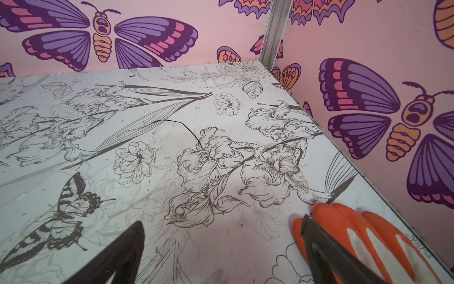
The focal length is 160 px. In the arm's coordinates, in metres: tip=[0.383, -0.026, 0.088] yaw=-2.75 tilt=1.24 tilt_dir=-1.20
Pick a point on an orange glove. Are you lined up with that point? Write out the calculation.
Orange glove: pixel (369, 237)
Spot straight below the gripper: (216, 258)
Error right in the image ≈ 0.144 m
Error up in the image ≈ 0.012 m
Image right, in the arm's axes = (cos(yaw), sin(yaw)) = (cos(-2.75), sin(-2.75)) = (-0.924, -0.382)
Image up, in the arm's axes = (-sin(yaw), cos(yaw)) = (0.382, -0.924)
Move = error right * image right + error up * image up = 0.144 * (-0.924, -0.382) + 0.012 * (0.382, -0.924) = (-0.128, -0.066) m
Goal = tip + move = (0.383, -0.026) + (-0.128, -0.066) = (0.255, -0.092) m
Distance to move = sqrt((-0.128)^2 + (-0.066)^2) = 0.144 m
Lined up (within 0.02 m)? 0.144 >= 0.02, so no
